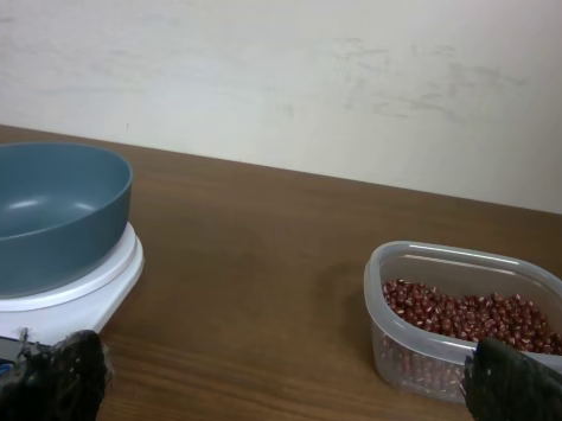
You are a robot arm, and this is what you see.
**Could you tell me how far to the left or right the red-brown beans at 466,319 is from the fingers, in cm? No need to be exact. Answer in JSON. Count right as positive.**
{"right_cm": 14}

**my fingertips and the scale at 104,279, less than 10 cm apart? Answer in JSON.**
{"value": false}

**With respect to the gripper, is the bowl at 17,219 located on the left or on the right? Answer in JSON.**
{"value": "left"}

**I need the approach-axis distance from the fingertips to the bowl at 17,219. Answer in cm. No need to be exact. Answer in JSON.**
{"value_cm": 24}

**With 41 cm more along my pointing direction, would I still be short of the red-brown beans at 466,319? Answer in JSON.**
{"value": false}

